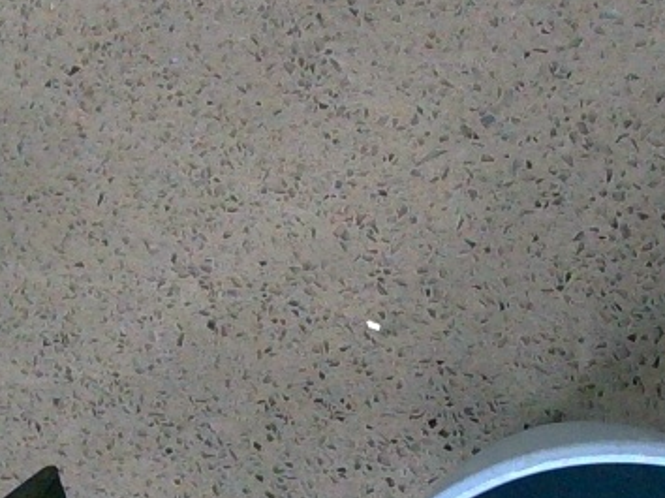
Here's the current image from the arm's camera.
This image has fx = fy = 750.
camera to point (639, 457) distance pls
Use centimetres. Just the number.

8.6

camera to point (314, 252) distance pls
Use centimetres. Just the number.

21.0

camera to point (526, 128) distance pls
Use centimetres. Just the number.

20.0

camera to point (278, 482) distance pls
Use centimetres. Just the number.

20.4

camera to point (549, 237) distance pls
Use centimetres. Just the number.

19.5

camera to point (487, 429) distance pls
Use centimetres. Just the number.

19.2

